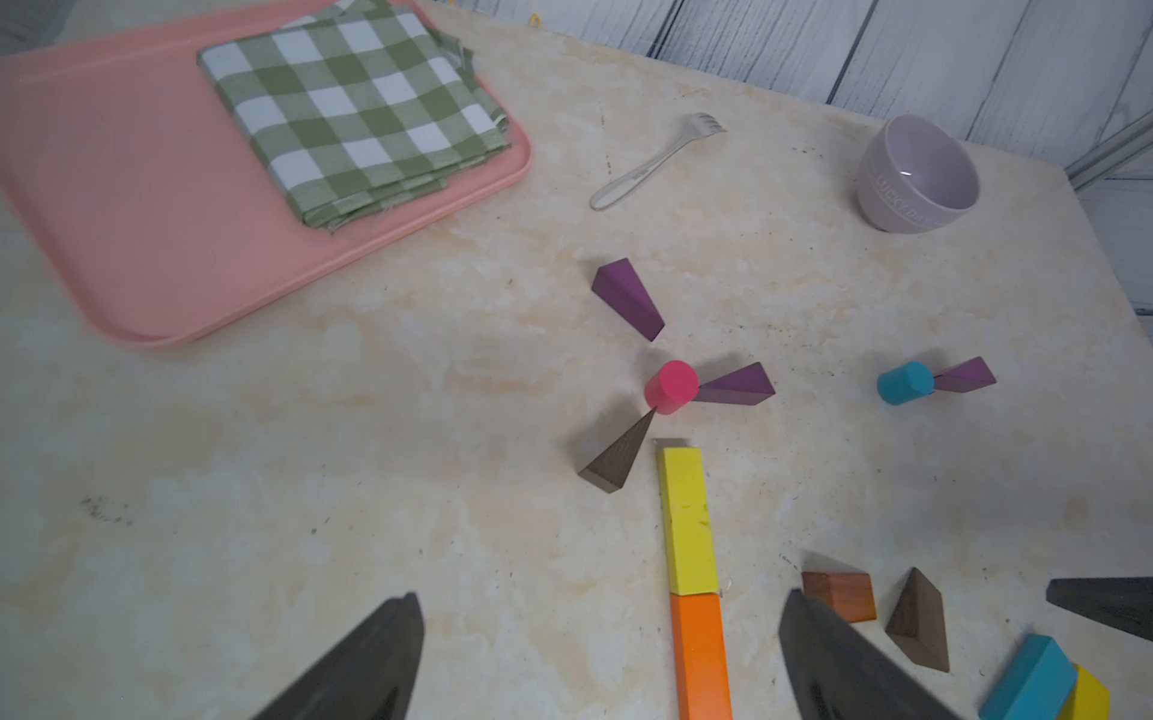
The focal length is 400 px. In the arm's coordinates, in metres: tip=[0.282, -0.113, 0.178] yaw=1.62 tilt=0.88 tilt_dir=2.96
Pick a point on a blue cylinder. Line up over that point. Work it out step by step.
Blue cylinder: at (904, 384)
Spot straight below the gripper: (517, 575)
Error right in the image ≈ 0.310 m
Error up in the image ≈ 0.136 m
Image right, in the arm's axes = (cos(yaw), sin(yaw)) = (cos(1.62), sin(1.62)) = (-0.049, 0.999)
Image up, in the arm's axes = (-sin(yaw), cos(yaw)) = (-0.999, -0.049)
Move = error right * image right + error up * image up = 0.310 * (-0.049, 0.999) + 0.136 * (-0.999, -0.049) = (-0.151, 0.303) m
Target = tip + move = (0.282, -0.113) + (-0.151, 0.303) = (0.131, 0.190) m
Length of the move = sqrt((-0.151)^2 + 0.303^2) = 0.339 m
Lined up to begin with (within 0.02 m)? 0.339 >= 0.02, so no
